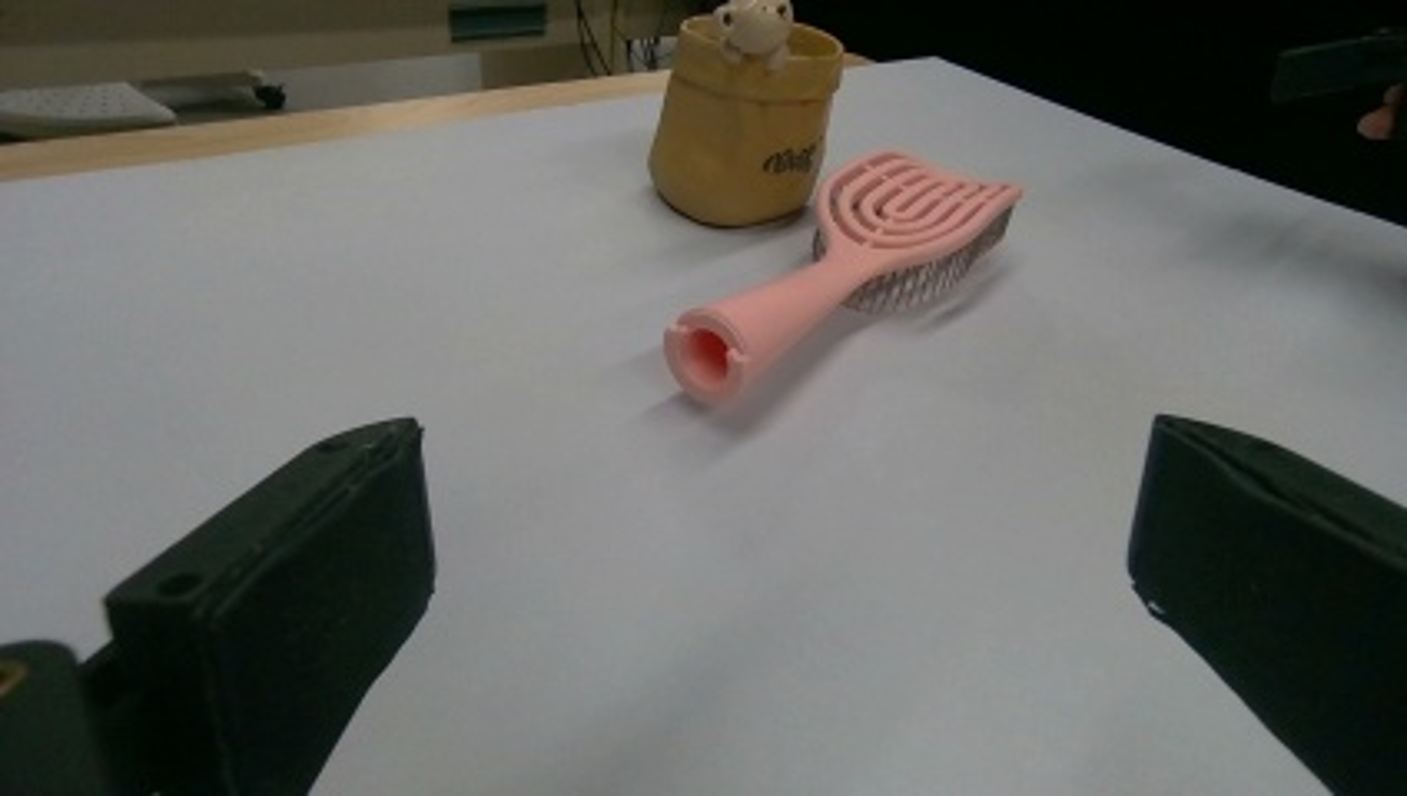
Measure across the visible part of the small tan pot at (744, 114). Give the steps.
Real size ≈ 7.4 cm
Opposite edges: (664, 104), (823, 139)
Size in pixels = √((823 - 664)² + (139 - 104)²) = 163 px
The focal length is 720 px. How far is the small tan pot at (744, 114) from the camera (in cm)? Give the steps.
Depth = focal length × real size / size in pixels = 720 × 7.4 / 163 = 32.7 cm
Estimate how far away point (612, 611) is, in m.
0.172
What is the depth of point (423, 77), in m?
2.032
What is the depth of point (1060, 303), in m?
0.327
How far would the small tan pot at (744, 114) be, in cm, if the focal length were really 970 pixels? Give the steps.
Depth = focal length × real size / size in pixels = 970 × 7.4 / 163 = 44.0 cm
